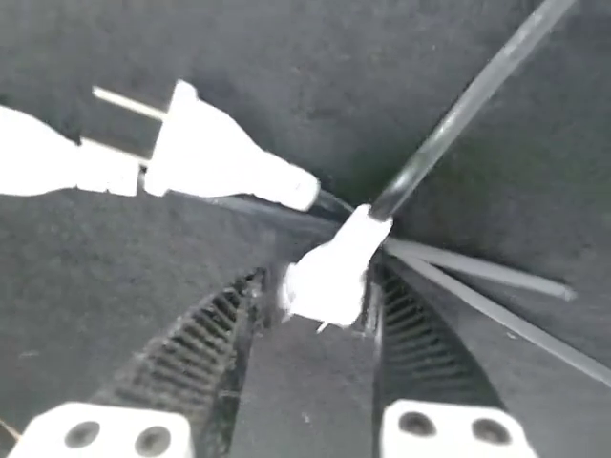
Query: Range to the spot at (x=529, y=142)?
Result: From where the picture was taken, the spot at (x=529, y=142) is about 4.2 inches away.
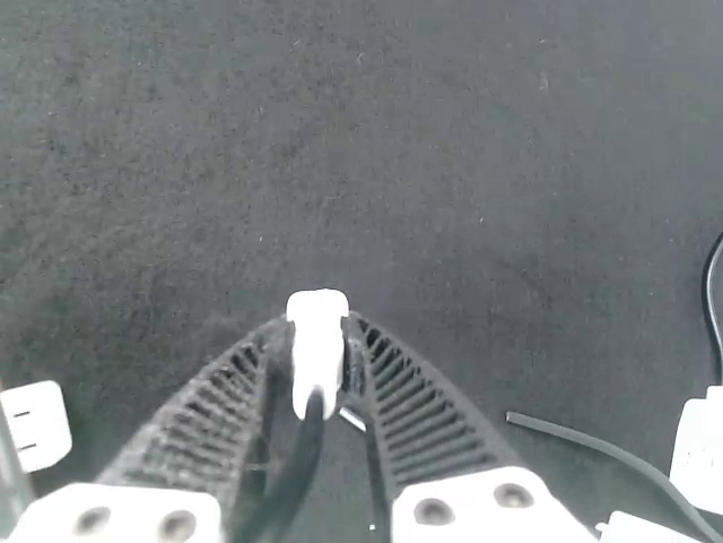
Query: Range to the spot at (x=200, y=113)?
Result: From where the picture was taken, the spot at (x=200, y=113) is about 9.4 inches away.
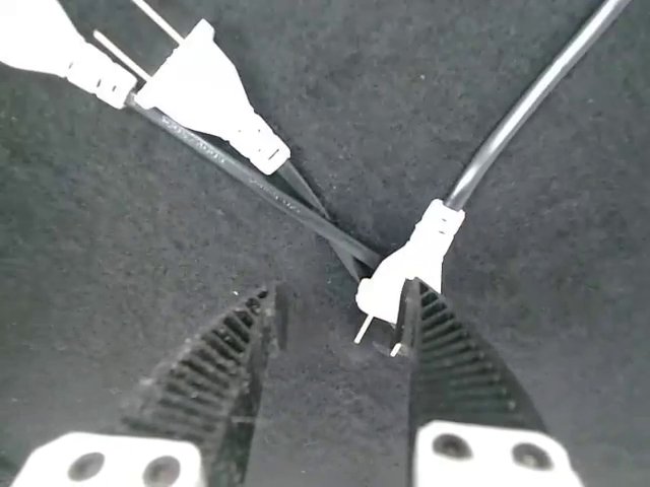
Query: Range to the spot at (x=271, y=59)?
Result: From where the picture was taken, the spot at (x=271, y=59) is about 4.7 inches away.
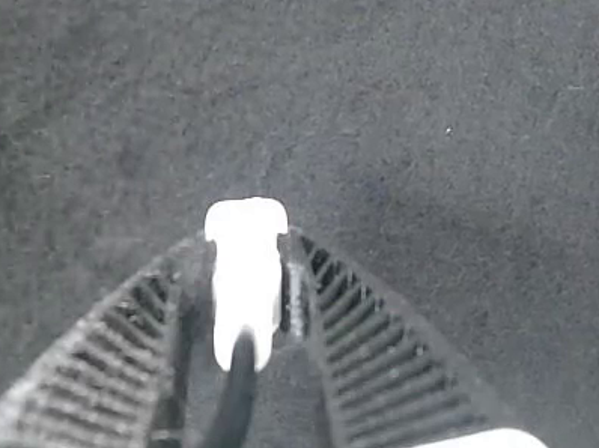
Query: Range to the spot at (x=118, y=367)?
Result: From where the picture was taken, the spot at (x=118, y=367) is about 3.7 inches away.
